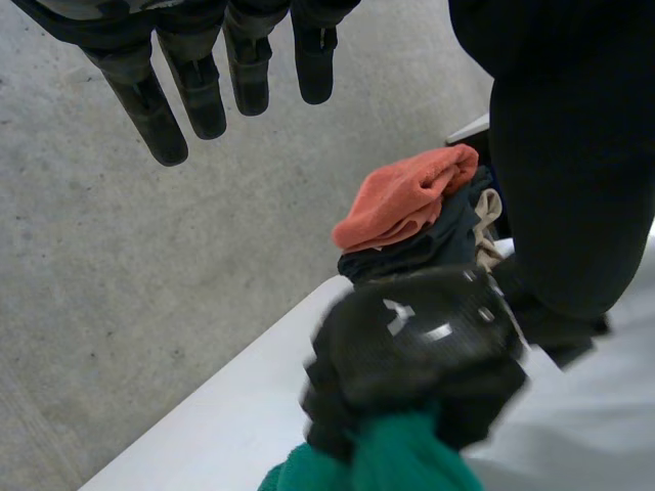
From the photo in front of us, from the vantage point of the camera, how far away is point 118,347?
641 mm

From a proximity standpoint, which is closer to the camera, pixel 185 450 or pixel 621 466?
pixel 621 466

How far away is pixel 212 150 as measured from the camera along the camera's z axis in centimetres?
84.2

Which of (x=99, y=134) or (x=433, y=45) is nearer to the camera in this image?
(x=99, y=134)

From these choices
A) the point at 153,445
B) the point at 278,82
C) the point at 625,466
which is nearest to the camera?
the point at 625,466

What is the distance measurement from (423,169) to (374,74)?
98.5 cm

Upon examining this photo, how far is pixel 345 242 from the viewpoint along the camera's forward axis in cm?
63.5

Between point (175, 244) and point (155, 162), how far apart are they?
0.522 ft

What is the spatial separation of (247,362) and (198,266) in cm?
20.5

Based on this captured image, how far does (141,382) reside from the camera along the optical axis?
0.659m

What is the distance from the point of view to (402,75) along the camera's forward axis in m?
1.528

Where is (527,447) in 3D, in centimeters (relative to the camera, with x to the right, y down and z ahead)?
(15.7, 15.7, 31.5)

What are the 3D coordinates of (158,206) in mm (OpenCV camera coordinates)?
(-312, -79, 734)

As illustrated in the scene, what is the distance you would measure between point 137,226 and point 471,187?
0.554 metres

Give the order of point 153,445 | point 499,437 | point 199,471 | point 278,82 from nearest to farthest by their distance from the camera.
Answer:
1. point 499,437
2. point 199,471
3. point 153,445
4. point 278,82

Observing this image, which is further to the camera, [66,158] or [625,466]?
[66,158]

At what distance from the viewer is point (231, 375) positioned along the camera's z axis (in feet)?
2.312

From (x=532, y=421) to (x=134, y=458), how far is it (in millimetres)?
536

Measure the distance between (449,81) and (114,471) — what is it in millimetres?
1927

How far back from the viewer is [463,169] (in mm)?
565

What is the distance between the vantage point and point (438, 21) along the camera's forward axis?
6.251 feet

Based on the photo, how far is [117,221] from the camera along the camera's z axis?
67.6 centimetres

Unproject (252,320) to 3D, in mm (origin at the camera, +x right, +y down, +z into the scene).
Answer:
(-159, 150, 839)
